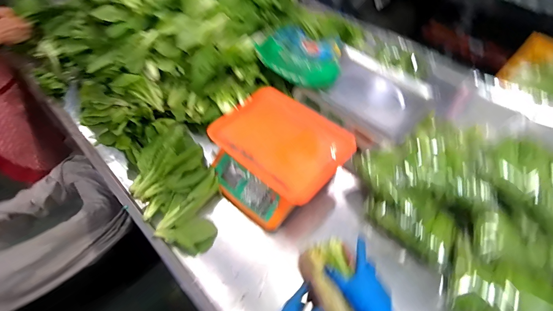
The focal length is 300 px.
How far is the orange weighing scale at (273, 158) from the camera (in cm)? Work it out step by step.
Endpoints: (311, 108), (228, 200)
True span ≈ 30.5 cm
Span in the image = √((311 - 228)² + (200 - 108)²) = 124 px
Distance = focal length × true span / span in the image = 300 × 30.5 / 124 = 73.8 cm
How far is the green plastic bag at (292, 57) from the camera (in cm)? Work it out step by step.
Endpoints: (254, 45), (340, 71)
True span ≈ 26.8 cm
Span in the image = √((340 - 254)² + (71 - 45)²) = 90 px
Distance = focal length × true span / span in the image = 300 × 26.8 / 90 = 89.3 cm
